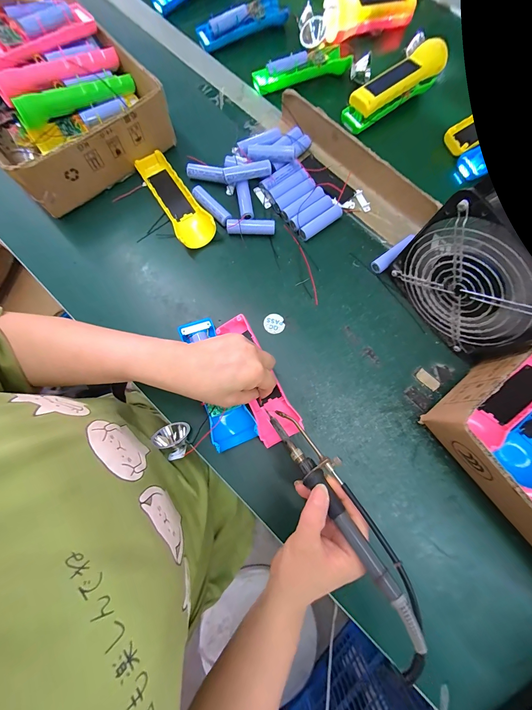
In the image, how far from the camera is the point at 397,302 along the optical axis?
370mm

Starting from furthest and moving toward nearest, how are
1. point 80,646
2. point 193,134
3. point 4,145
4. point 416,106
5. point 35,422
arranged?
1. point 416,106
2. point 193,134
3. point 4,145
4. point 35,422
5. point 80,646

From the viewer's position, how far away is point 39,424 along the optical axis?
0.614 ft

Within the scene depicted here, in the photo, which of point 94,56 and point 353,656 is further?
point 353,656

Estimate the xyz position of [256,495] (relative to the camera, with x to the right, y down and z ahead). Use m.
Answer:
(-0.011, 0.161, 0.317)

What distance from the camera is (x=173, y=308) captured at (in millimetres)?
368

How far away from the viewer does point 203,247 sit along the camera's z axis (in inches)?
15.04

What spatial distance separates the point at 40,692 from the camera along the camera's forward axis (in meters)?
0.128

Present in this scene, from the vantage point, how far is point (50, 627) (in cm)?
13.7

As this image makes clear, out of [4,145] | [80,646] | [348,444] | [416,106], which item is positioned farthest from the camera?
[416,106]

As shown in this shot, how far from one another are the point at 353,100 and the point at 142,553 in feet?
1.980

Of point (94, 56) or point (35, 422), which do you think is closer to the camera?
point (35, 422)

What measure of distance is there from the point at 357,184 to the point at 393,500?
1.398ft

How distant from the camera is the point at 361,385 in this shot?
348 mm

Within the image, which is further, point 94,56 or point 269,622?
point 94,56

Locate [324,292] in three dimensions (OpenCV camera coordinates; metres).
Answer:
(0.080, -0.085, 0.375)

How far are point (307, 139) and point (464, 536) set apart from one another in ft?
1.789

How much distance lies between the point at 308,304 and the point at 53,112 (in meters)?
0.423

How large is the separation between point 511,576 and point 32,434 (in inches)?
18.99

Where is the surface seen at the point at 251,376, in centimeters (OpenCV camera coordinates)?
(-1.3, 2.0, 25.6)

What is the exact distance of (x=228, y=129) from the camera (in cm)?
43.7

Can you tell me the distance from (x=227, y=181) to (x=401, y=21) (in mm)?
449

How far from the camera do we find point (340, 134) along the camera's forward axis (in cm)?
37.0
